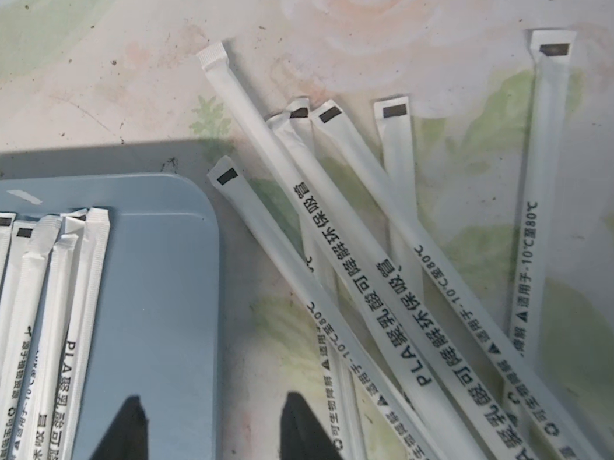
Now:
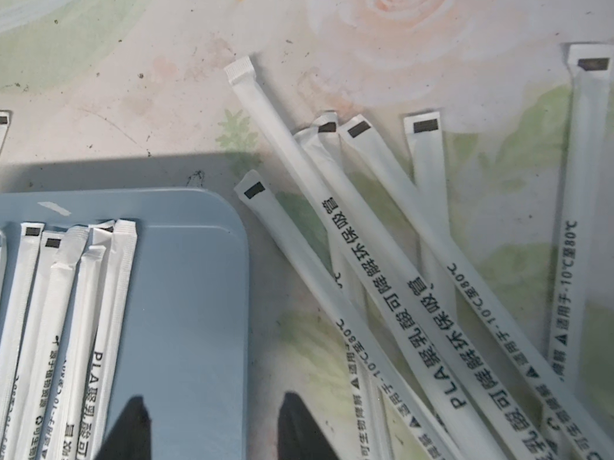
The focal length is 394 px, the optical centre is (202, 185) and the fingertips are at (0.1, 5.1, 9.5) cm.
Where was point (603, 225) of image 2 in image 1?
[561, 206]
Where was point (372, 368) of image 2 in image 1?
[341, 349]
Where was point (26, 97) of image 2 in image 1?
out of view
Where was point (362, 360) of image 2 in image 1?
[332, 341]
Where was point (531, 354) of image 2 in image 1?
[493, 332]
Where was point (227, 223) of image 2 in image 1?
[200, 210]
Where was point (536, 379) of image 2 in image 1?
[498, 356]
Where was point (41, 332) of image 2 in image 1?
[13, 323]
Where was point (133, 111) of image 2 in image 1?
[106, 98]
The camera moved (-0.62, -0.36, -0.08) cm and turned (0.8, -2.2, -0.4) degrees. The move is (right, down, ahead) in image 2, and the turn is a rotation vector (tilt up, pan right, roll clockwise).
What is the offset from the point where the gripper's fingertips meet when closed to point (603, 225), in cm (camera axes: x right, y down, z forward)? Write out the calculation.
In image 1: (561, 206)
Lens distortion: small, but non-square pixels can throw off triangulation
Estimated depth ≈ 16.1 cm
Right of the camera = (x - centre x) · depth / focal length = (603 - 202) · 16.1 / 394 = 16.4 cm
Down from the camera = (y - centre y) · depth / focal length = (225 - 185) · 16.1 / 394 = 1.6 cm
Offset = (right, down, depth) - fingertips = (16.4, 1.6, 16.1) - (0.1, 5.1, 9.5) = (16.3, -3.5, 6.6) cm
Is that point where the fingertips would close? no
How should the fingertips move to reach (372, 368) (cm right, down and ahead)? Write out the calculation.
In image 1: (341, 349)
Lens distortion: small
Without the rotation = (341, 349) rotated by (-0.8, 2.2, 0.4) degrees = (358, 359)
Disparity in x = 358 - 372 = -14 px
Pixels from centre = 358 - 202 = 156 px
Depth = (focal length · move right - pixels from centre · move ahead) / disparity = (394 · (-0.62) - 156 · (-0.08)) / (-14) = (-244.28 - (-12.48)) / (-14) = -231.8 / (-14) = 16.6 cm
Right of the camera ≈ 7.1 cm
Down from the camera ≈ 7.2 cm
Offset = (right, down, depth) - fingertips = (7.1, 7.2, 16.6) - (0.1, 5.1, 9.5) = (7.0, 2.1, 7.1) cm
Is that point where the fingertips would close? no
